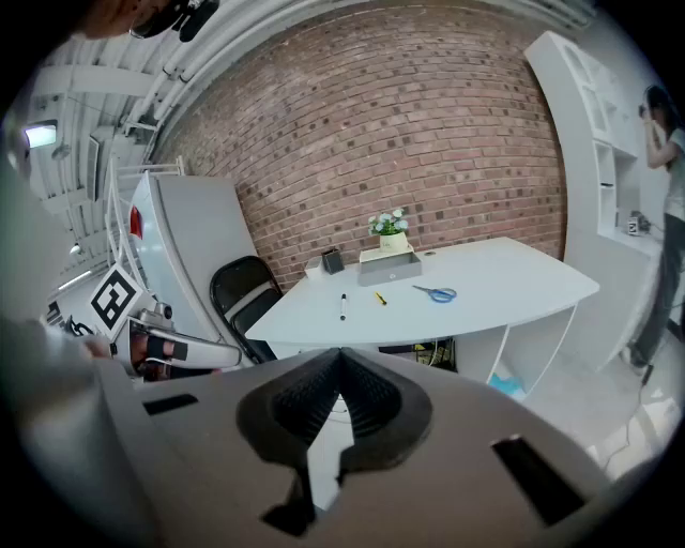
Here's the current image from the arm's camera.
Tell me which of the surface at (331, 360) and the surface at (313, 286) sits nearer to the lens. Answer: The surface at (331, 360)
What's the z-distance of the surface at (308, 146) from the camera? Answer: Roughly 75.4 centimetres
Farther one, the surface at (304, 303) or the surface at (223, 181)? Answer: The surface at (223, 181)
What's the depth to the surface at (425, 361)? Answer: Roughly 90.8 centimetres
